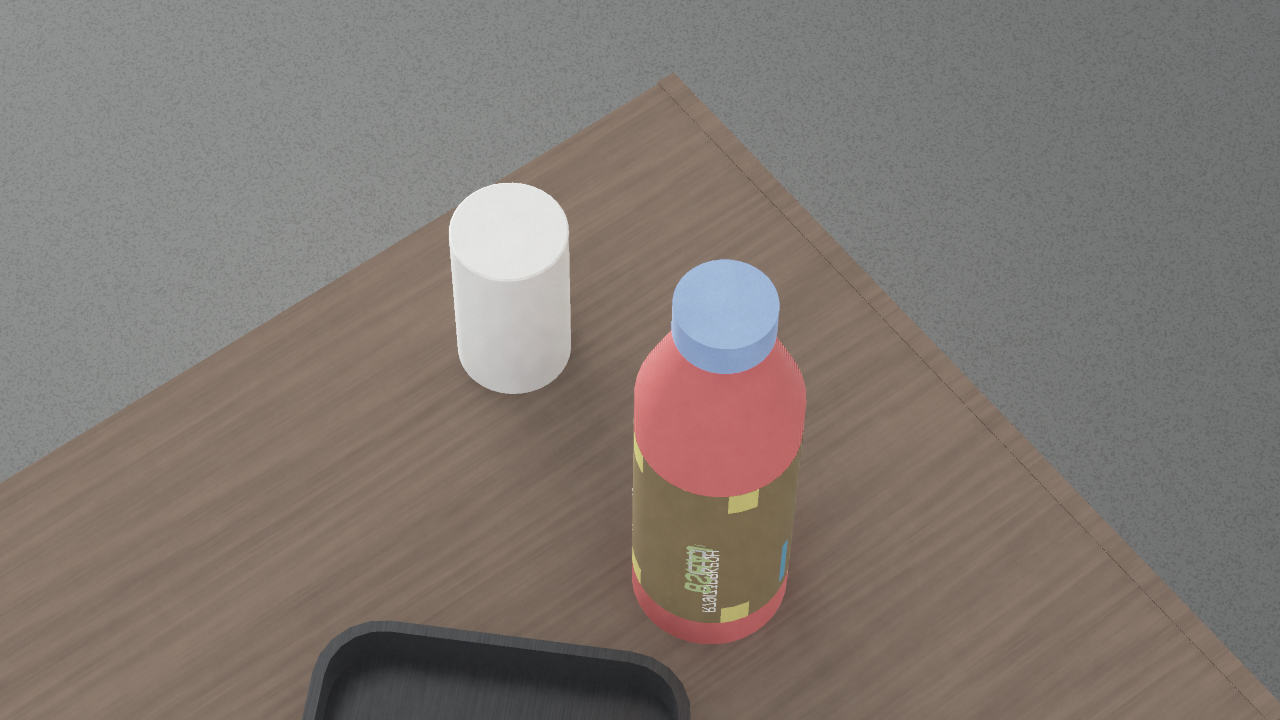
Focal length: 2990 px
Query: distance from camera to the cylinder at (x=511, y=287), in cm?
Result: 95.3
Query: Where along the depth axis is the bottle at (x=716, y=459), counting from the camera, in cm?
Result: 86.2
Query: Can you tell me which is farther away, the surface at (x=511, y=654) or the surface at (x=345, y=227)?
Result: surface at (x=345, y=227)
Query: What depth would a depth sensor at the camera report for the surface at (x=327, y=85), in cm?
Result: 200.4
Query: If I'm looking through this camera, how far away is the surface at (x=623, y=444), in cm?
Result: 99.9
